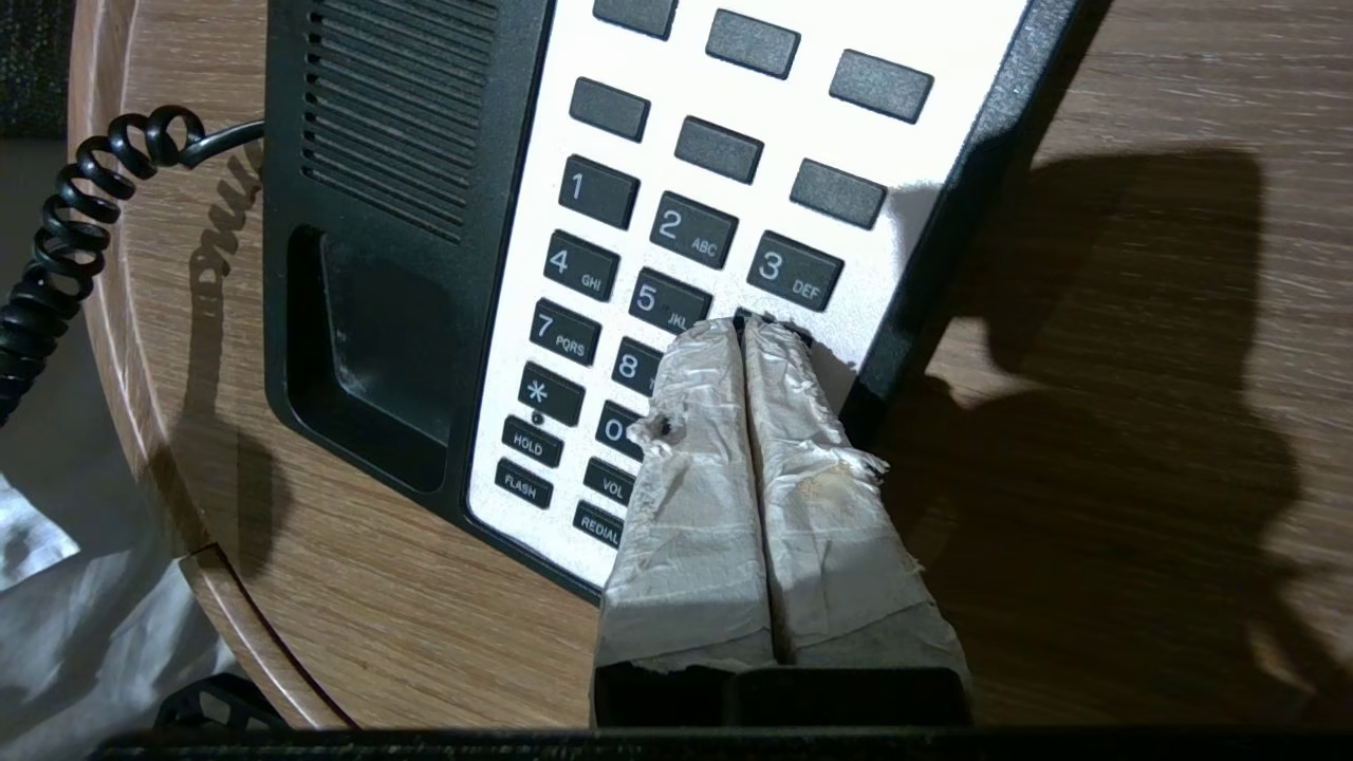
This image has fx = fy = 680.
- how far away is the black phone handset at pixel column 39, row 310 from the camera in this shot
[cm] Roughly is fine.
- 20 centimetres.
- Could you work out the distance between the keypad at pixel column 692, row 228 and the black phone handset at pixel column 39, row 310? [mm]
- 204 millimetres.
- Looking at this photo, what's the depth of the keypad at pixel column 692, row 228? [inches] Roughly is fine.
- 5 inches.
